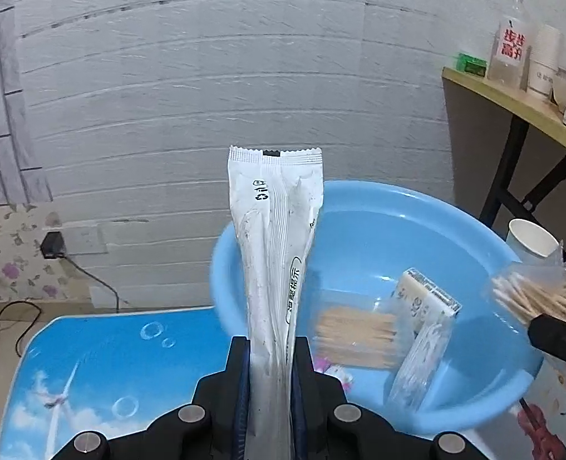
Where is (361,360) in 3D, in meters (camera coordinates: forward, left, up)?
(0.266, -0.066, -0.107)

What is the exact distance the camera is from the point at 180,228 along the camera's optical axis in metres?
0.795

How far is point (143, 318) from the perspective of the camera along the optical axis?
0.306 metres

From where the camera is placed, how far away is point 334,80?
0.636 metres

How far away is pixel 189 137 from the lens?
0.671 metres

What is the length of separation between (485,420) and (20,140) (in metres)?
0.894

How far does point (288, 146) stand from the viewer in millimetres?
710

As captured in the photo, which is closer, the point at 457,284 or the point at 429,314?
the point at 429,314

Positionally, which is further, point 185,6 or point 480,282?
point 185,6

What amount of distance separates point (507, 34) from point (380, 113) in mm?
345

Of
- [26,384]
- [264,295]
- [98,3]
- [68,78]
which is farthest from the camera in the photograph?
[68,78]

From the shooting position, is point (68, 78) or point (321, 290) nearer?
point (321, 290)

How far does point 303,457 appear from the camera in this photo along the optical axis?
0.217 feet

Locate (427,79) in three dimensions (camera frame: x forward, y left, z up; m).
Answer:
(0.644, -0.311, 0.328)

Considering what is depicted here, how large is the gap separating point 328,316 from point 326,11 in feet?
1.819

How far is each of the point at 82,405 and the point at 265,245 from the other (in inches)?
8.68

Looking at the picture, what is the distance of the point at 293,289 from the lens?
13.1 centimetres

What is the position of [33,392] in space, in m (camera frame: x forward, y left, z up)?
(0.219, 0.223, -0.140)

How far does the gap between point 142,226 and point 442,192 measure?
2.496 feet

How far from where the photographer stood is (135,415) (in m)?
0.220

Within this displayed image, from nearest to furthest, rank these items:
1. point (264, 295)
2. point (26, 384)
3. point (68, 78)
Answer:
point (264, 295) → point (26, 384) → point (68, 78)

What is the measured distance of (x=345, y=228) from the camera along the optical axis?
0.342 metres

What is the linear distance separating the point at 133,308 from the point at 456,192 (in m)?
0.969
